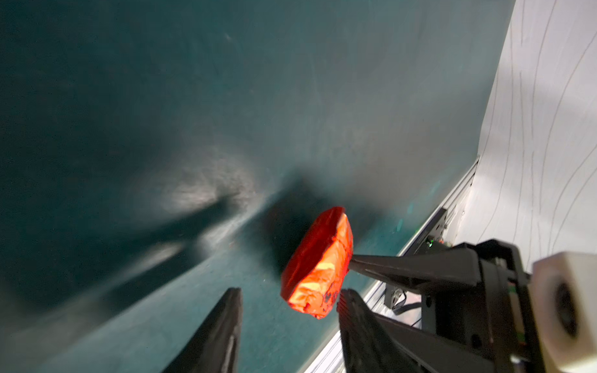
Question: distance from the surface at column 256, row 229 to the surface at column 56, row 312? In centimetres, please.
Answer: 7.9

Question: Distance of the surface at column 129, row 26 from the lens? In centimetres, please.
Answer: 6.3

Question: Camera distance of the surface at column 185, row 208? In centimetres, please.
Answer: 9.1

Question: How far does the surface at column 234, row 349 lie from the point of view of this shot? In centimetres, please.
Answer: 9.2

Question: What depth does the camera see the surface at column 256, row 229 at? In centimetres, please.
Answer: 12.2

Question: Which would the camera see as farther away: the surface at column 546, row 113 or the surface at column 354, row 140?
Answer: surface at column 546, row 113

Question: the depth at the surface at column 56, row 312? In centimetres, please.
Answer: 7.2

